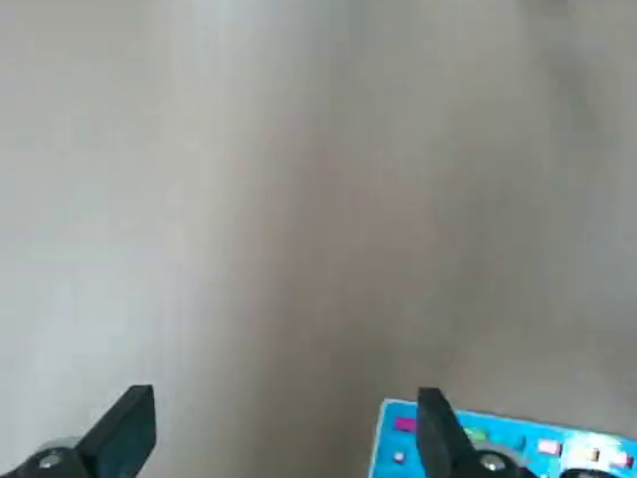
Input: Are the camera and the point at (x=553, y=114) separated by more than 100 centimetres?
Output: No
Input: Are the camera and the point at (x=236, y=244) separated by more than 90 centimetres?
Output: No
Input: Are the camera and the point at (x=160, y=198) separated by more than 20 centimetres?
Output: Yes
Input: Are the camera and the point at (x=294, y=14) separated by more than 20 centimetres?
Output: Yes
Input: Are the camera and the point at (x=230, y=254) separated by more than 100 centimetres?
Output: No
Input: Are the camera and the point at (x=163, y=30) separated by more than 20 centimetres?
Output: Yes
